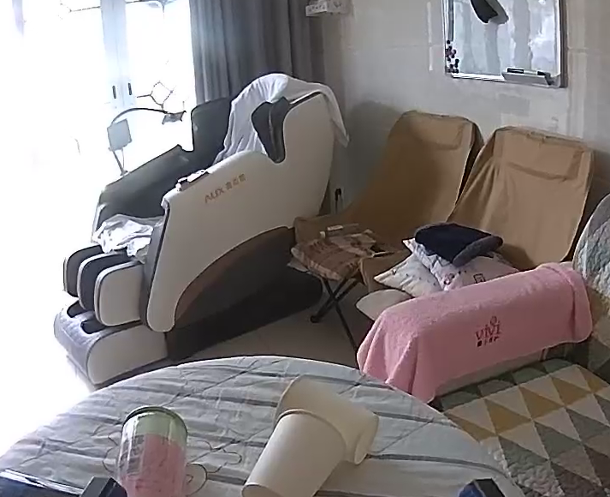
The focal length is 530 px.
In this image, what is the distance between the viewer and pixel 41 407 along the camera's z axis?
5.841 ft

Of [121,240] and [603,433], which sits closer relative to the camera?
[603,433]

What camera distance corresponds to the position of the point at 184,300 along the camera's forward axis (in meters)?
1.957

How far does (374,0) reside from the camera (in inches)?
91.75

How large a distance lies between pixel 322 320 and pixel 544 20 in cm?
151.7

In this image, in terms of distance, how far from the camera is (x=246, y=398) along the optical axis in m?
0.599

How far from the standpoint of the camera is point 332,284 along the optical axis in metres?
2.111

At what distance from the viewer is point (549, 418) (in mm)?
1022

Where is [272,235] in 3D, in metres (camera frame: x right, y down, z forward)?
(-0.133, -0.056, 2.182)

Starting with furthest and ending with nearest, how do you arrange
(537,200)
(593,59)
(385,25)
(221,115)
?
1. (221,115)
2. (385,25)
3. (537,200)
4. (593,59)

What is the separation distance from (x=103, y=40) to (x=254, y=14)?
32.98 inches

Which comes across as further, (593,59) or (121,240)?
(121,240)

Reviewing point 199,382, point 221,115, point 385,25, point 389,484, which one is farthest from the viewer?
point 221,115

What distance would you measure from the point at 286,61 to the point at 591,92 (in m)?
1.833

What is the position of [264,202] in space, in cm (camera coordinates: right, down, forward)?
(-15.9, -18.5, 211.1)

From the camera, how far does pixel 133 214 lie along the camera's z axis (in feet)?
7.626

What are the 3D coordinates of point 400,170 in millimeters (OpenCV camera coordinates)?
(406, -342, 2225)

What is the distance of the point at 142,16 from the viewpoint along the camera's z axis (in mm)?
2720

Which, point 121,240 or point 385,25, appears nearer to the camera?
point 121,240

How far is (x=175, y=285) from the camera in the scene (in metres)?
1.908

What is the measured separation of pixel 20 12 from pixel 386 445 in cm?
293.2

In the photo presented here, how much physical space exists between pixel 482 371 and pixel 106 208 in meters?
1.809

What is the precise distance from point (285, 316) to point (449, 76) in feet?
4.124
